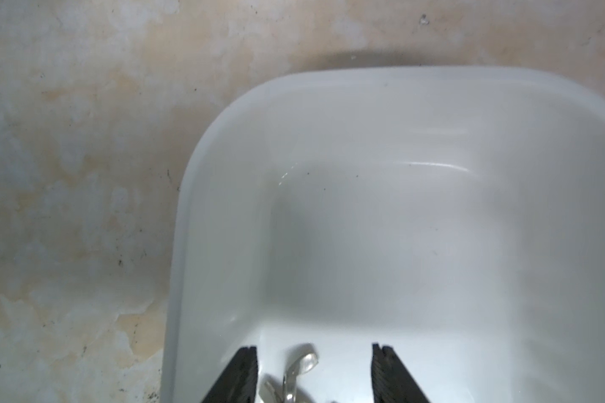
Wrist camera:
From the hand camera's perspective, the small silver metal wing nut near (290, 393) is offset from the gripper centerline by 6.8 cm down.
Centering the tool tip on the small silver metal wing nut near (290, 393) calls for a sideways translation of 1.7 cm left.
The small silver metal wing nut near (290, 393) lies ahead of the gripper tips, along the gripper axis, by 3.0 cm.
